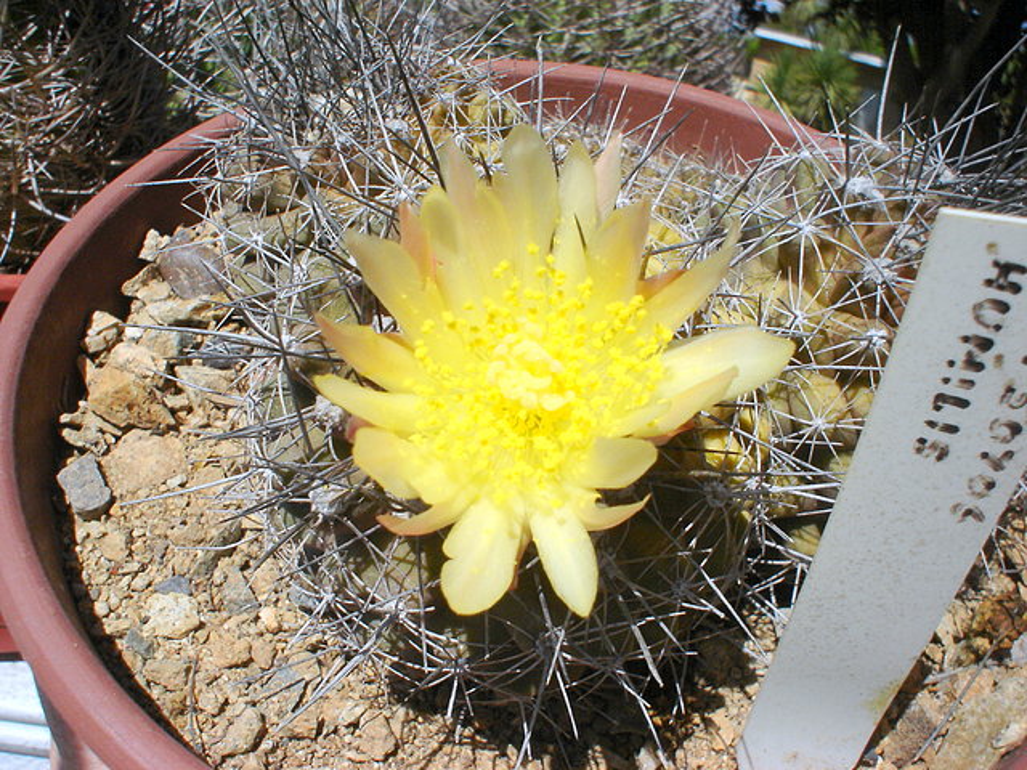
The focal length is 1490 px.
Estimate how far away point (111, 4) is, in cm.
17.3
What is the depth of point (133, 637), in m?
0.136
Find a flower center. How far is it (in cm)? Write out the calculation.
Position in the image: (533, 380)
Opposite edges: (421, 445), (645, 310)
Size in the image = √((645 - 421)² + (445 - 310)²) = 262 px
True size ≈ 2.0 cm
Distance from the camera = focal length × true size / size in the image = 1490 × 2.0 / 262 = 11.4 cm
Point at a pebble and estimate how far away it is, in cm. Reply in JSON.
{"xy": [143, 462], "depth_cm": 14.8}
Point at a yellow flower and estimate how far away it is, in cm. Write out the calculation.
Position in the image: (527, 366)
Opposite edges: (469, 611), (580, 145)
Size in the image = √((580 - 469)² + (611 - 145)²) = 479 px
True size ≈ 3.6 cm
Distance from the camera = focal length × true size / size in the image = 1490 × 3.6 / 479 = 11.2 cm
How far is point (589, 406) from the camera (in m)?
0.114
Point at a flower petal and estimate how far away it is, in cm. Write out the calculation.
Position in the image: (575, 212)
Opposite edges: (572, 283), (580, 143)
Size in the image = √((580 - 572)² + (283 - 143)²) = 140 px
True size ≈ 1.1 cm
Distance from the camera = focal length × true size / size in the image = 1490 × 1.1 / 140 = 11.7 cm
